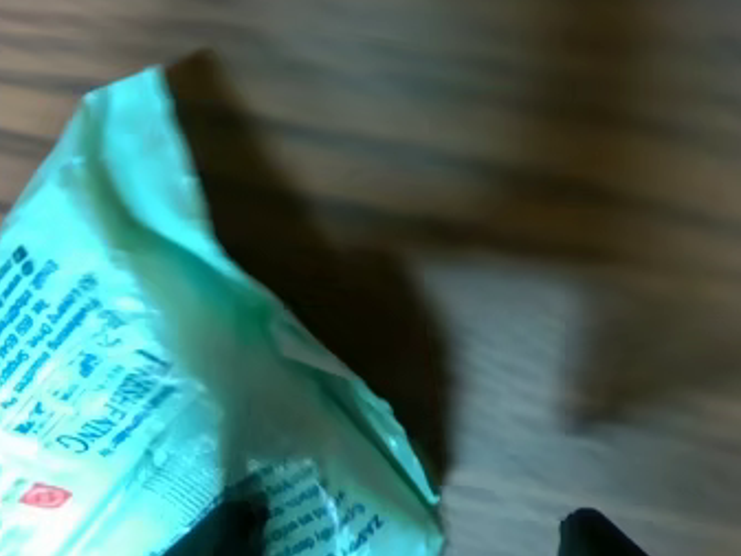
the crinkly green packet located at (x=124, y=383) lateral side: Left
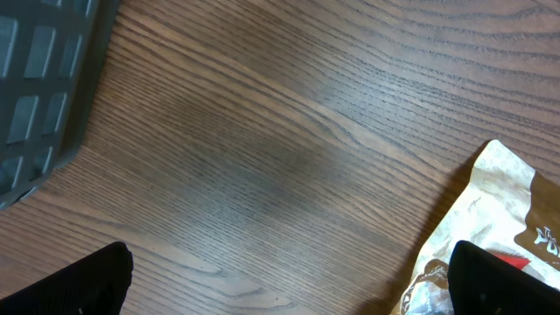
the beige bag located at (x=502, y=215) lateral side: Right
